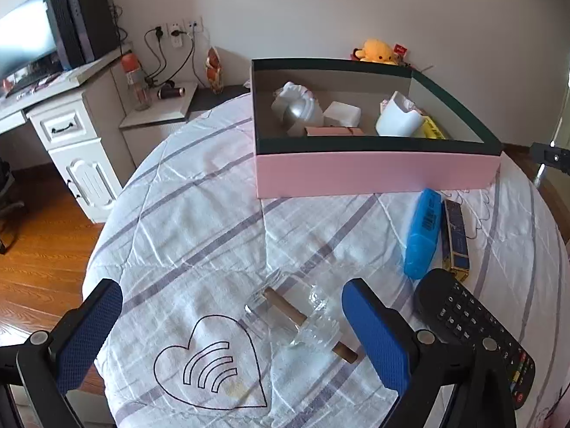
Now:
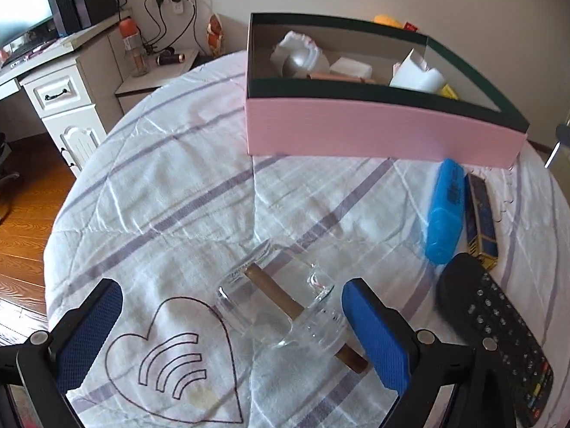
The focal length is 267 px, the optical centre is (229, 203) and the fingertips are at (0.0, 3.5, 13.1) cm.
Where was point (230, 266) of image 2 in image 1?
[250, 290]
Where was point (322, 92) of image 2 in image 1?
[318, 147]
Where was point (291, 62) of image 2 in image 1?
[290, 112]
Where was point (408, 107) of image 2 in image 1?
[391, 152]
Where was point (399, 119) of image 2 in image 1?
[383, 161]
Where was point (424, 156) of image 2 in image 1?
[406, 188]
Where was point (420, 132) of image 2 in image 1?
[402, 169]
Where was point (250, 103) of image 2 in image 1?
[258, 158]
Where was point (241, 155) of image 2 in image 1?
[252, 200]
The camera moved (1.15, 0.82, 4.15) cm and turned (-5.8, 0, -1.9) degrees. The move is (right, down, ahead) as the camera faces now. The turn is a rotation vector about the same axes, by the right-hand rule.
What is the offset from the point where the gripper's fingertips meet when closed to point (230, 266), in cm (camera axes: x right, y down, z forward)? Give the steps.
In image 1: (250, 290)
Lens distortion: small
Corrected for the turn = (250, 290) rotated by (5.8, 0, 1.9) degrees = (247, 262)
Parallax in x = 247 - 230 = 17 px
Pixels from centre = 247 - 229 = 18 px
Depth = (focal length · move right - pixels from centre · move ahead) / parallax = (267 · 1.15 - 18 · 4.15) / 17 = (307.05 - 74.7) / 17 = 232.35 / 17 = 13.7 cm
Right of the camera = (x - centre x) · depth / focal length = (230 - 229) · 13.7 / 267 = 0.1 cm
Down from the camera = (y - centre y) · depth / focal length = (266 - 203) · 13.7 / 267 = 3.2 cm
Offset = (right, down, depth) - fingertips = (0.1, 3.2, 13.7) - (0.0, 3.5, 13.1) = (0.1, -0.3, 0.6) cm
Would the fingertips close on that exact spot? maybe
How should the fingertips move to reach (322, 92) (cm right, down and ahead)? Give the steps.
In image 1: (318, 147)
Lens distortion: too large to triangulate
Estimated depth ≈ 14.8 cm
Right of the camera ≈ 5.8 cm
Down from the camera ≈ -6.9 cm
Offset = (right, down, depth) - fingertips = (5.8, -6.9, 14.8) - (0.0, 3.5, 13.1) = (5.8, -10.4, 1.7) cm
Would the fingertips close on that exact spot? no
